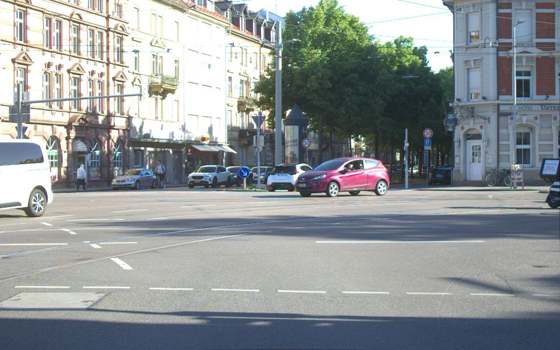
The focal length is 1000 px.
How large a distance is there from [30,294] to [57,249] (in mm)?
5065

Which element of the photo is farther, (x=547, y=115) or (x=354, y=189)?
(x=547, y=115)

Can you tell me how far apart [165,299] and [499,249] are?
7.38 metres

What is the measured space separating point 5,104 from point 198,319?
5255cm

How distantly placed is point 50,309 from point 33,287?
5.83ft

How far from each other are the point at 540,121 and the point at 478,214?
34.9m

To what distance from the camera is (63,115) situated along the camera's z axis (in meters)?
65.9

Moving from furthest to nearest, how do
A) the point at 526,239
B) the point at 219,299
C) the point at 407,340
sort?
the point at 526,239 > the point at 219,299 > the point at 407,340

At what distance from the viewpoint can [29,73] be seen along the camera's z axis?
6191cm

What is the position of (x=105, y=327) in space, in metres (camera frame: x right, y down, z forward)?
(-1.48, 1.32, 8.55)

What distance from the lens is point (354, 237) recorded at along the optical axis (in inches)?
709

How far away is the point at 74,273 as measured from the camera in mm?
12224

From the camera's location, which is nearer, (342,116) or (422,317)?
(422,317)

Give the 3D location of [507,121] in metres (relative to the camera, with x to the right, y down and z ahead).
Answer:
(13.22, -2.84, 57.51)

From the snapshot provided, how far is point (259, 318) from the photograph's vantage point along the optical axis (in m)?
9.22

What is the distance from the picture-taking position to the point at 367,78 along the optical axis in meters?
69.3

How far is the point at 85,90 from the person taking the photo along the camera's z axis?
69402 millimetres

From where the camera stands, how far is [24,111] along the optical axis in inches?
2314

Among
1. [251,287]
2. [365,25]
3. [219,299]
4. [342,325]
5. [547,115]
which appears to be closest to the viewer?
[342,325]

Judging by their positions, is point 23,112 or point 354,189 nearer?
point 354,189

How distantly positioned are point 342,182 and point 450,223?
49.5 ft

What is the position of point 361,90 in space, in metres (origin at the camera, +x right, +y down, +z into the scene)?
(5.69, -5.49, 68.57)

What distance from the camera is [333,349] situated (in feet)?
25.7
